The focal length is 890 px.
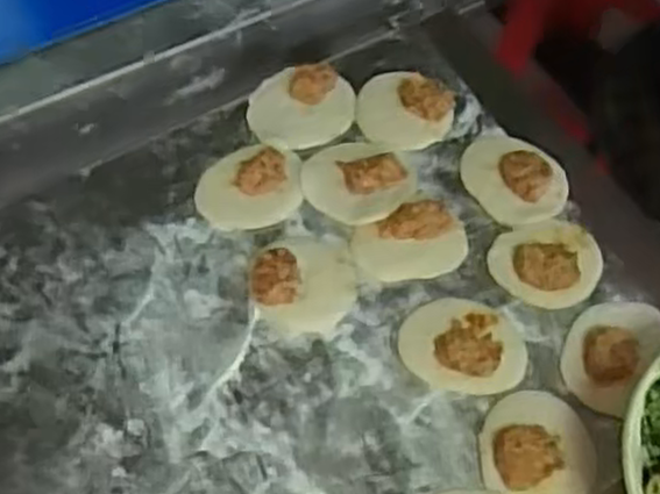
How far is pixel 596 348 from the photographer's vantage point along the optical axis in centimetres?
66.7

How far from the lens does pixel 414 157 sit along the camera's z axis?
0.780 m

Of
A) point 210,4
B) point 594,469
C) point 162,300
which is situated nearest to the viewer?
point 594,469

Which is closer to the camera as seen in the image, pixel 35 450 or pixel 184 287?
pixel 35 450

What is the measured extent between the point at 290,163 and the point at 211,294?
140mm

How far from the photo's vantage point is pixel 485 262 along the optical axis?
2.410 feet

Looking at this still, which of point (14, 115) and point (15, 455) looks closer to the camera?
point (15, 455)

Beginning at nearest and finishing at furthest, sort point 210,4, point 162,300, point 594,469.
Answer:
1. point 594,469
2. point 162,300
3. point 210,4

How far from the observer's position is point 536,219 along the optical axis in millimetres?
749

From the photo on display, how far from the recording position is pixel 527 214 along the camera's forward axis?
749mm

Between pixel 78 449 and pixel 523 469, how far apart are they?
32.3 cm

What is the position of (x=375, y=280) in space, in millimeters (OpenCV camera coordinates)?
(37, 28, 732)

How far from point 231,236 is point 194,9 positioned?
23.1cm

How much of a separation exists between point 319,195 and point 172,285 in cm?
14.9

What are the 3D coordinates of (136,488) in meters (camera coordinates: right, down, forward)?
(-0.141, 0.176, 0.645)

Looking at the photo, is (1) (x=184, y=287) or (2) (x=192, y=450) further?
(1) (x=184, y=287)

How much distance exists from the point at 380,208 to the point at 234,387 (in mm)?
195

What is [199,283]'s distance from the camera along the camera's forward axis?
2.393 feet

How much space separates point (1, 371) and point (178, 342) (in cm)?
13.7

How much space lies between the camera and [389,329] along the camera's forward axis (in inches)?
28.00

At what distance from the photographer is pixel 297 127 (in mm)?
802

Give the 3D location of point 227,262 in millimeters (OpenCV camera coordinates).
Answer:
(-86, 13, 741)

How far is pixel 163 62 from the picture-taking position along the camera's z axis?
820 millimetres
